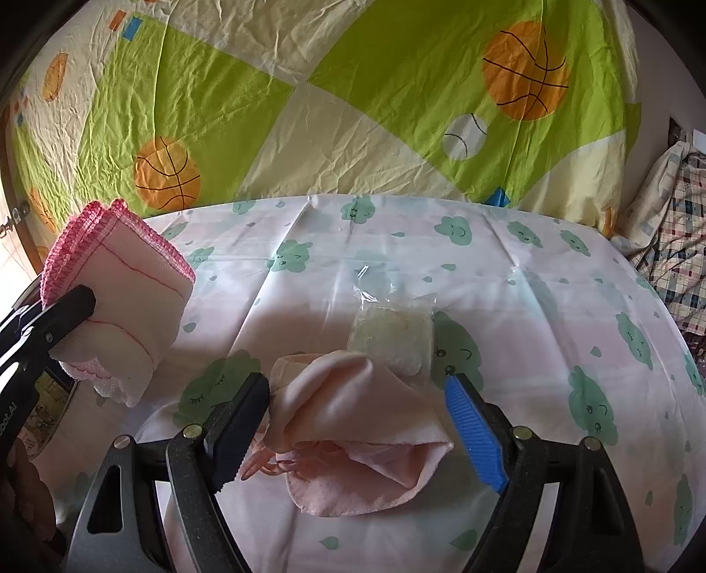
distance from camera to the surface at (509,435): 2.7 inches.
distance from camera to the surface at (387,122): 11.5 inches.
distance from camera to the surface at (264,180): 14.1 inches.
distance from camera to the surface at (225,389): 6.0 inches.
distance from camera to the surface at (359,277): 9.0 inches.
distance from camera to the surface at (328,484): 4.1 inches.
